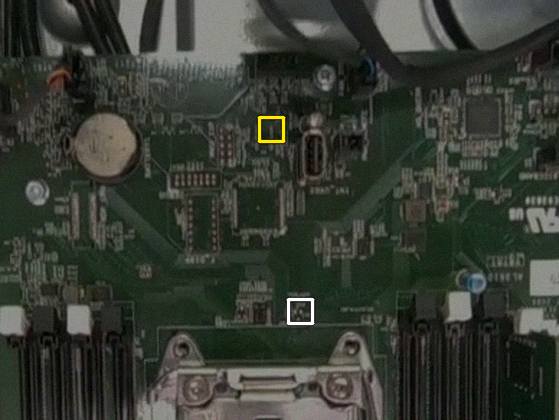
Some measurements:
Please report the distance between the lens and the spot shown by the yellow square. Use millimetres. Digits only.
192
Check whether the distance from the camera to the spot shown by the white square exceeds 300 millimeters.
Nope.
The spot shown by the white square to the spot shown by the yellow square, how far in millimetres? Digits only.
61
